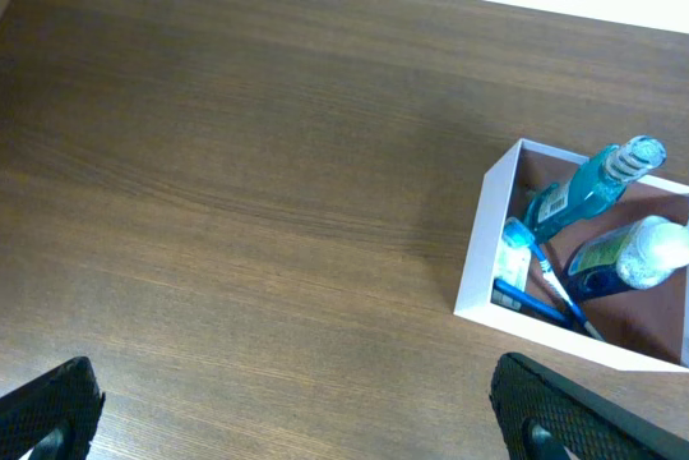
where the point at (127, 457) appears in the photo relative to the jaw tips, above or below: Below.
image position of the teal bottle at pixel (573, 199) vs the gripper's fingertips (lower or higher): Higher.
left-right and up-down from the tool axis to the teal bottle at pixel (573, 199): Right: 11 in, then down: 3 in.
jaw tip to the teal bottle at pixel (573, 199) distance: 17 in.
